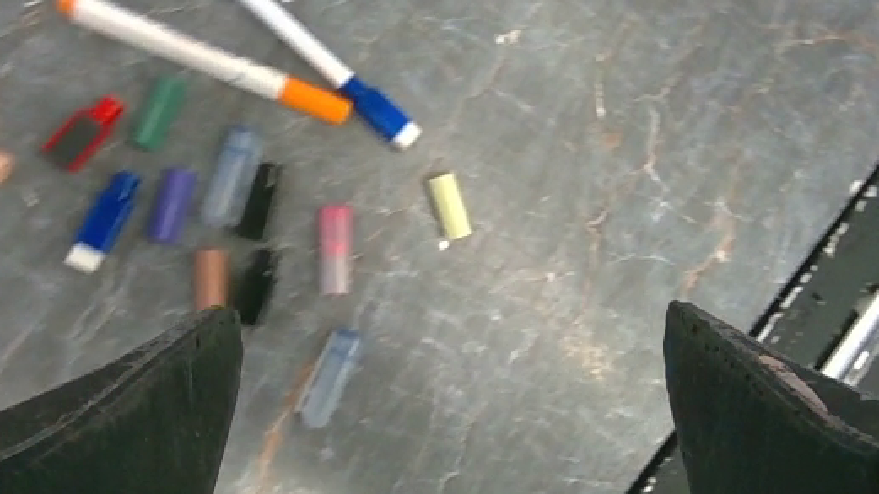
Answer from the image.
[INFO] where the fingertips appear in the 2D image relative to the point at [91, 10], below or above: Below.
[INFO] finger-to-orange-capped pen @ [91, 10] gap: 0.230 metres.
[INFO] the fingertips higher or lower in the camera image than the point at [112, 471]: Higher.
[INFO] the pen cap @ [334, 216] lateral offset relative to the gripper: Left by 0.052 metres.
